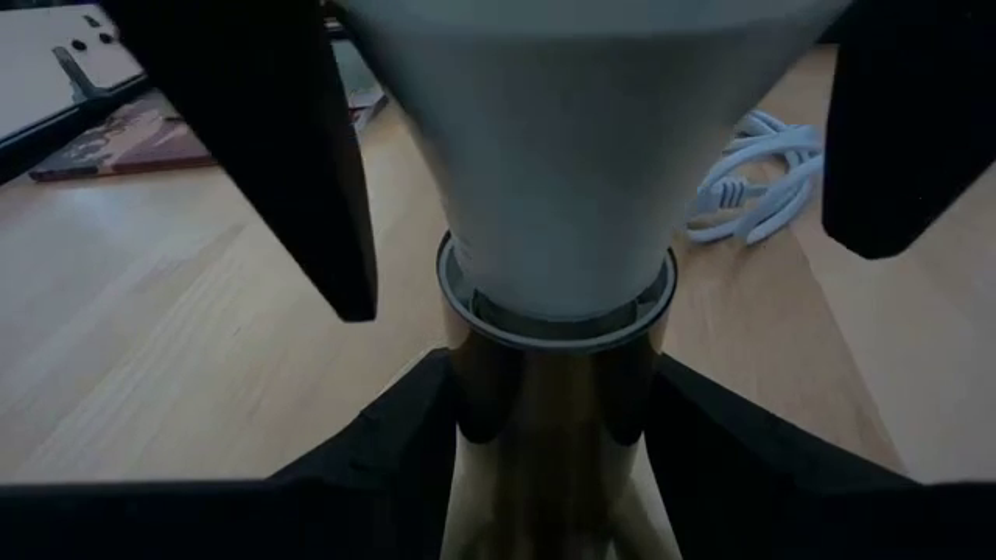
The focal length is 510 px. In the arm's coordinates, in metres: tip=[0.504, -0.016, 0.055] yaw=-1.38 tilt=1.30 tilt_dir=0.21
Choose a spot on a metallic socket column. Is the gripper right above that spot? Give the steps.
Metallic socket column: pixel (554, 378)
Going straight down, the gripper lands at: (551, 497)
Error right in the image: about -0.001 m
Error up in the image: about -0.024 m (measured in the arm's xy plane; from this camera angle, the point appears above the landing spot)
Image right, in the arm's axes = (cos(yaw), sin(yaw)) = (cos(-1.38), sin(-1.38)) = (0.190, -0.982)
Image up, in the arm's axes = (-sin(yaw), cos(yaw)) = (0.982, 0.190)
Move = error right * image right + error up * image up = -0.001 * (0.190, -0.982) + (-0.024) * (0.982, 0.190) = (-0.024, -0.004) m
Goal = tip + move = (0.504, -0.016) + (-0.024, -0.004) = (0.480, -0.020) m
Distance to move = sqrt((-0.024)^2 + (-0.004)^2) = 0.024 m
Lined up (within 0.02 m)? 0.024 >= 0.02, so no
